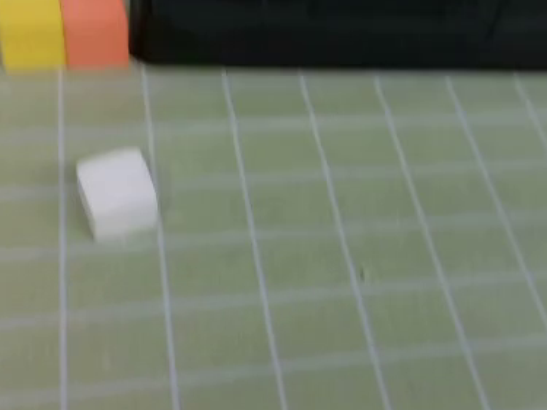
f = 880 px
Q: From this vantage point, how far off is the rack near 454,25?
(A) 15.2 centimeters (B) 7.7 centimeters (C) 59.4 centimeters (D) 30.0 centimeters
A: C
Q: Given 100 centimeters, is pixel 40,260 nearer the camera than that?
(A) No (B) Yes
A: B
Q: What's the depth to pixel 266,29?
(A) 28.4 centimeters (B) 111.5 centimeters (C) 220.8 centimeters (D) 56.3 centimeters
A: D
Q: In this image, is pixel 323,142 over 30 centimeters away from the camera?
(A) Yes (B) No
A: A
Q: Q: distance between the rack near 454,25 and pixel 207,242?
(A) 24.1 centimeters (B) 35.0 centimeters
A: A
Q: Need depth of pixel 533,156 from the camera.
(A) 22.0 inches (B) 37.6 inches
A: A
